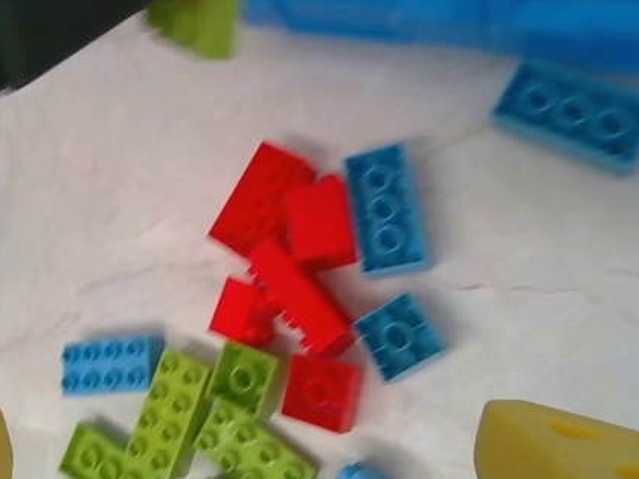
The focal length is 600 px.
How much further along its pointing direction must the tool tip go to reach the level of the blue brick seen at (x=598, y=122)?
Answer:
187 mm more.
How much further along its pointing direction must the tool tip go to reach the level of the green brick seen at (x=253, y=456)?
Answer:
151 mm more.
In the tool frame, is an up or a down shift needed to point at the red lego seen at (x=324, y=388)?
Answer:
For pointing at the red lego seen at (x=324, y=388), the required vertical shift in the end effector's frame is down.
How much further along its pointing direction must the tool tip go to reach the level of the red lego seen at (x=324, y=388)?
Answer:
153 mm more.
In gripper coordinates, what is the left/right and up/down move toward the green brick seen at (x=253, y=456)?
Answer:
Move 10 mm to the right and 177 mm down.
